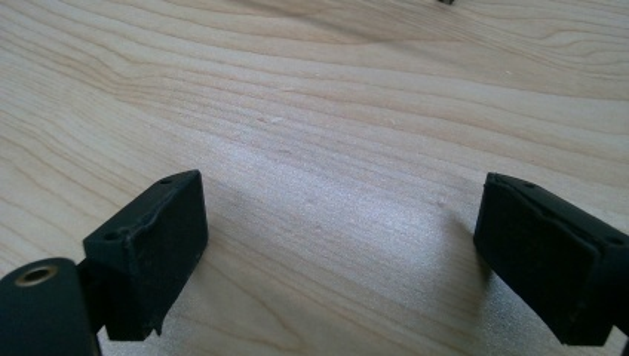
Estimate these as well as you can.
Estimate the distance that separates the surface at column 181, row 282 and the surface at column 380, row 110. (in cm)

8.8 centimeters or so.

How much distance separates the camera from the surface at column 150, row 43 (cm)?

Approximately 13.8 centimeters.

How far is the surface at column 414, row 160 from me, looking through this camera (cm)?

I'd estimate 11.2 centimeters.

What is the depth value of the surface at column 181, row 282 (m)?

About 0.076 meters.

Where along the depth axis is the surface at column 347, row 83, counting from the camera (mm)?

The depth is 128 millimeters.

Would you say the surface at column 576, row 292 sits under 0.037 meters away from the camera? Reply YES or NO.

NO

